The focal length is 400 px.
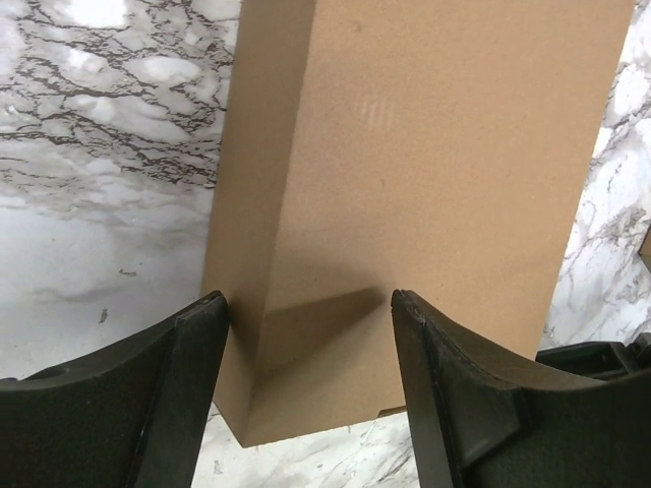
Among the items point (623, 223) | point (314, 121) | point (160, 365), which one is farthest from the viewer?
point (623, 223)

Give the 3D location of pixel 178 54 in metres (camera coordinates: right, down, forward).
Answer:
(-0.058, -0.076, 0.153)

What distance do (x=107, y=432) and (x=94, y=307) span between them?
10.6cm

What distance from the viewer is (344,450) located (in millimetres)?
257

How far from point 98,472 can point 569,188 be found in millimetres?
224

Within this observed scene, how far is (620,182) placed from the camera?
390 millimetres

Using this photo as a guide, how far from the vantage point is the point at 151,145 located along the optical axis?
15.6cm

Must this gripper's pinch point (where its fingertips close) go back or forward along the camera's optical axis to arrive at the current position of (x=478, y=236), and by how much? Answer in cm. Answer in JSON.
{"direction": "forward", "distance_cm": 2.3}

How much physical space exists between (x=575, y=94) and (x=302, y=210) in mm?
154

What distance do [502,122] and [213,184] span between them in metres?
0.125

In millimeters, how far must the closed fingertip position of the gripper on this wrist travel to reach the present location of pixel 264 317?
25

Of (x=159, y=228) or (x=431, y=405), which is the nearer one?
(x=431, y=405)

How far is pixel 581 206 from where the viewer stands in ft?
1.170

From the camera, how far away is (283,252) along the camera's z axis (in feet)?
0.412

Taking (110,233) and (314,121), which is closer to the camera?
(314,121)

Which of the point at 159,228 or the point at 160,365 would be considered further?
the point at 159,228

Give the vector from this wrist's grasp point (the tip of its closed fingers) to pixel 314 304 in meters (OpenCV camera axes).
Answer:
(0.002, 0.000, -0.013)

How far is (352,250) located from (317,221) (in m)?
0.018

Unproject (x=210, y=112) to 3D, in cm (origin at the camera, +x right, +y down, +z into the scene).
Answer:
(-4.9, -5.7, 16.5)

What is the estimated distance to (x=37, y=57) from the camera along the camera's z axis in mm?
131

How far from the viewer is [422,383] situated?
10.6 centimetres

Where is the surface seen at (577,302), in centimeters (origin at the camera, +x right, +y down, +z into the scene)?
(24.9, 5.3, 39.7)

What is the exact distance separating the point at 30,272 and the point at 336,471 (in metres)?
0.211

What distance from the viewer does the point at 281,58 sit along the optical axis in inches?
5.02

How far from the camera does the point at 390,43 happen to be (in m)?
0.128

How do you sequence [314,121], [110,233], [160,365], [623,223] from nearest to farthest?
[160,365], [314,121], [110,233], [623,223]

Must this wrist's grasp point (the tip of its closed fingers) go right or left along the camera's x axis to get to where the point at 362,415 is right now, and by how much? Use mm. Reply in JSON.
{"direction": "right", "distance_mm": 21}
